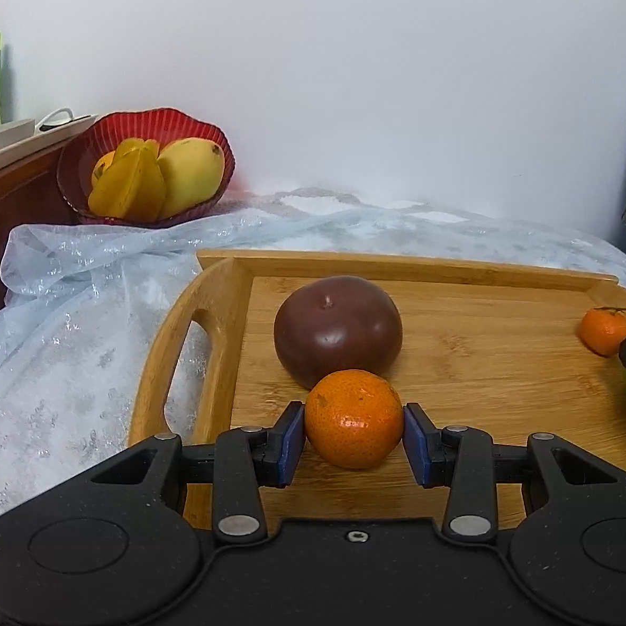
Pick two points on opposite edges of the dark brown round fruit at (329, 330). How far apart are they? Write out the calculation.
True span ≈ 6.5 cm
Endpoints: (274, 341), (399, 317)
Span in pixels = √((399 - 274)² + (341 - 317)²) = 127 px
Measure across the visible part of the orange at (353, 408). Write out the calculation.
True span ≈ 3.8 cm
Endpoints: (353, 369), (353, 469)
Span in pixels = 469 - 369 = 100 px
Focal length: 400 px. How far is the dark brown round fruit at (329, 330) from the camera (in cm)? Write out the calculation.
Depth = focal length · true span / span in pixels = 400 · 6.5 / 127 = 20.5 cm
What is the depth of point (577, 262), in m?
0.441
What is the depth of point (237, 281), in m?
0.260
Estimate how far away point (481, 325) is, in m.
0.271
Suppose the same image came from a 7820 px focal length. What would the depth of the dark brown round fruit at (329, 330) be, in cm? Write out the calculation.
Depth = focal length · true span / span in pixels = 7820 · 6.5 / 127 = 400.2 cm
